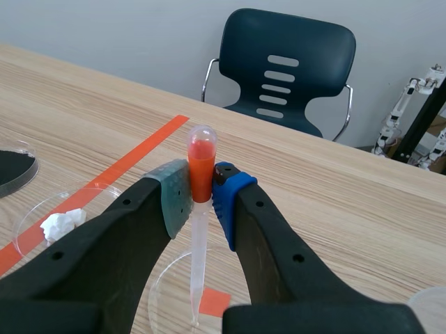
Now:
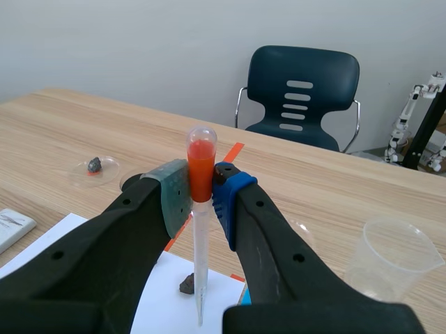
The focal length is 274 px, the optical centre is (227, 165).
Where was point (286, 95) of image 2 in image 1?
[265, 73]
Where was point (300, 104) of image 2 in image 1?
[281, 86]
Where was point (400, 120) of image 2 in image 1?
[391, 117]
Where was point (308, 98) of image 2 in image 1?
[292, 79]
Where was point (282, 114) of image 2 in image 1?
[260, 96]
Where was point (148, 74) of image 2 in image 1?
[95, 32]
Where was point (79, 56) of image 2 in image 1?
out of view
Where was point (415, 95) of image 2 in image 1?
[411, 89]
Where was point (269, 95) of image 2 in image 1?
[245, 72]
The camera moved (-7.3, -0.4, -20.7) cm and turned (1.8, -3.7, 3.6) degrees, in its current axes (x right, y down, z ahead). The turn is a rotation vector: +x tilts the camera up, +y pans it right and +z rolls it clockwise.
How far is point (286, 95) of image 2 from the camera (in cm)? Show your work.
Match in image 1: (265, 73)
Lens distortion: small
Corrected for the turn = (265, 73) rotated by (-1.8, 3.7, -3.6) degrees = (277, 79)
Parallax in y = 79 - 95 = -16 px
Pixels from centre = 79 - 165 = -86 px
Depth = (focal length · move down - pixels from centre · move ahead) / parallax = (274 · (-0.4) - (-86) · (-20.7)) / (-16) = (-109.6 - 1780.2) / (-16) = -1889.8 / (-16) = 118.1 cm
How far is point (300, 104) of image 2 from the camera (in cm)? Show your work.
Match in image 1: (281, 86)
Lens distortion: small
Corrected for the turn = (281, 86) rotated by (-1.8, 3.7, -3.6) degrees = (294, 90)
Parallax in y = 90 - 104 = -14 px
Pixels from centre = 90 - 165 = -75 px
Depth = (focal length · move down - pixels from centre · move ahead) / parallax = (274 · (-0.4) - (-75) · (-20.7)) / (-14) = (-109.6 - 1552.5) / (-14) = -1662.1 / (-14) = 118.7 cm
